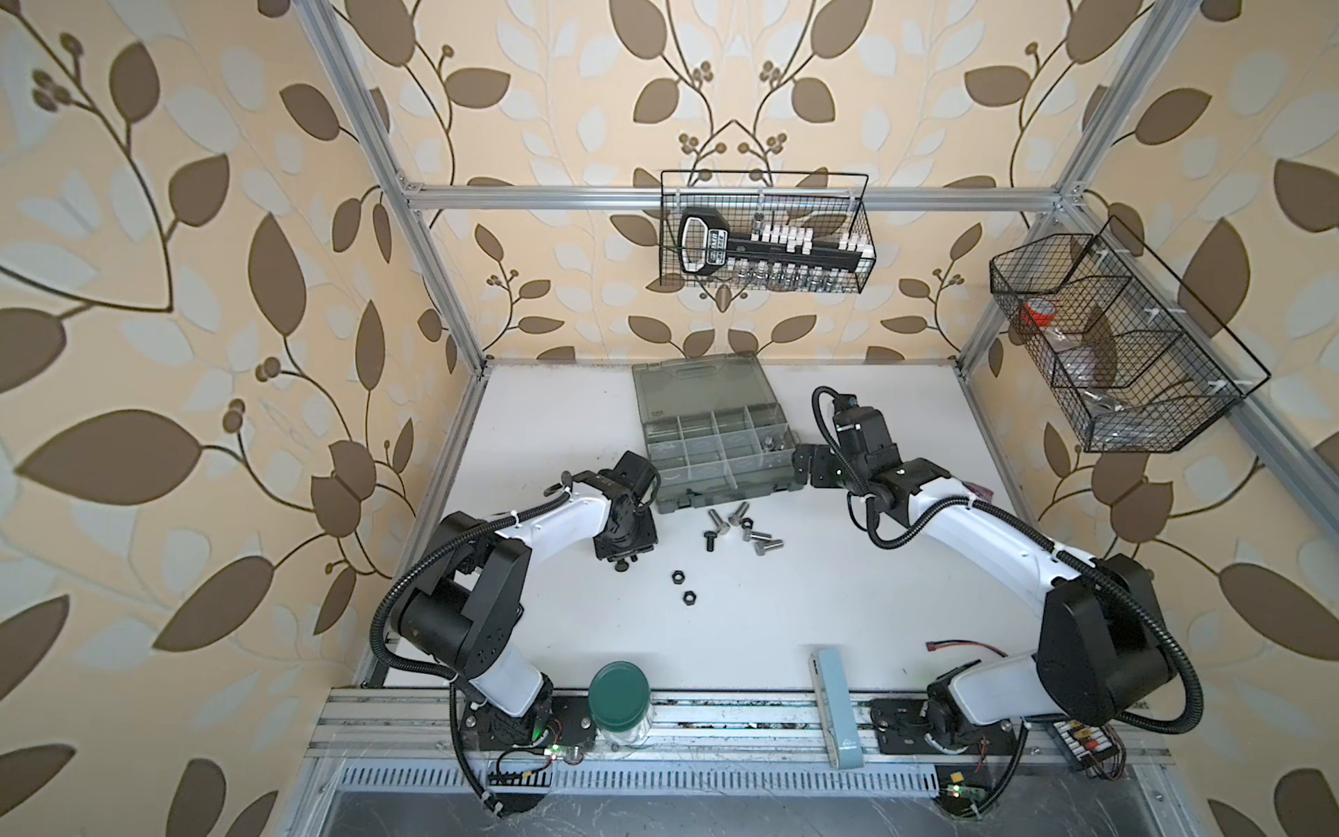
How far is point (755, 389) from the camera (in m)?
1.17
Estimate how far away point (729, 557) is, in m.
0.93
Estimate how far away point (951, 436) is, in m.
1.09
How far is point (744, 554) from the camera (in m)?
0.93
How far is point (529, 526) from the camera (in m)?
0.53
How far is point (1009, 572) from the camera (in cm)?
49.9
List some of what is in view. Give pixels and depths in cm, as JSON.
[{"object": "green lid glass jar", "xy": [618, 683], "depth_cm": 69.7}]
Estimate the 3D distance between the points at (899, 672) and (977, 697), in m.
0.20
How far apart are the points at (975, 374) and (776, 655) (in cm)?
84.7
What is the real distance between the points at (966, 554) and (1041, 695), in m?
0.14
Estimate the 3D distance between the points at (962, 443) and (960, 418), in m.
0.07
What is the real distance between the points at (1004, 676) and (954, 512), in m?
0.19
